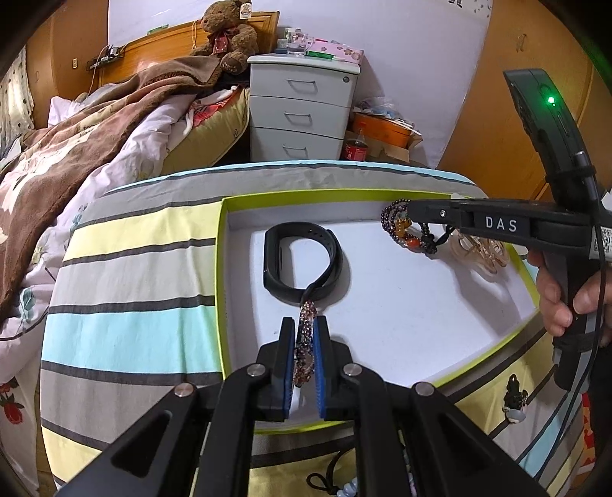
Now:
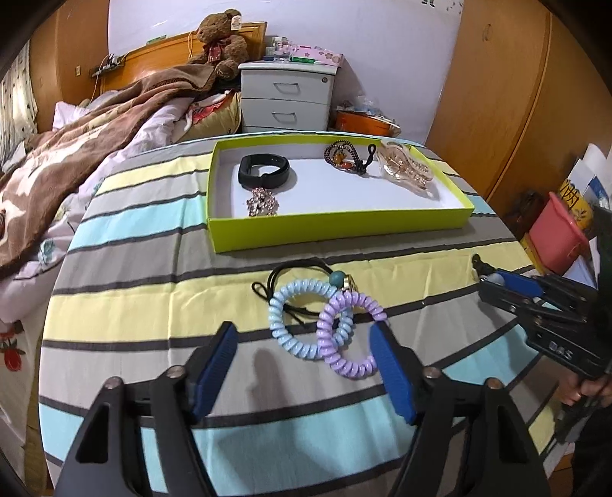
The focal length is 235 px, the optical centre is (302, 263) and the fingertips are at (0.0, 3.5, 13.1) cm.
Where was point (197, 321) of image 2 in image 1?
out of view
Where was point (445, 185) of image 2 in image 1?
[516, 270]
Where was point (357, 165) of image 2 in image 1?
[427, 243]
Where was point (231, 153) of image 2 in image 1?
[247, 215]
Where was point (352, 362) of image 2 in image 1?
out of view
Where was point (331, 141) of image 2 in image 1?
[388, 198]
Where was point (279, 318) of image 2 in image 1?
out of view
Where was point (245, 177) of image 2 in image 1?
[278, 287]
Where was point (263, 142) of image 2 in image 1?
[296, 200]
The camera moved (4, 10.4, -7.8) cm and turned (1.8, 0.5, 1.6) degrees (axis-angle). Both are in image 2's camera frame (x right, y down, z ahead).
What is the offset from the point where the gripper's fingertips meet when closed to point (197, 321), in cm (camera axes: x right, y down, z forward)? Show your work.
Match in image 1: out of view, so can't triangulate
Depth ≈ 14.3 cm
Right of the camera ≈ -7.0 cm
Down from the camera ≈ 3.9 cm
Offset = (right, down, depth) − fingertips = (-7.0, 3.9, 14.3) − (0.0, 3.5, 13.1) = (-7.0, 0.4, 1.2) cm
Between the fingers? no
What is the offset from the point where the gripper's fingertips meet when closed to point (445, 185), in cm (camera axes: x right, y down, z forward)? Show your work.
Match in image 1: (516, 270)
Lens distortion: too large to triangulate
Depth ≈ 25.5 cm
Right of the camera ≈ 18.8 cm
Down from the camera ≈ -10.2 cm
Offset = (right, down, depth) − fingertips = (18.8, -10.2, 25.5) − (0.0, 3.5, 13.1) = (18.8, -13.7, 12.4) cm
Between the fingers? no
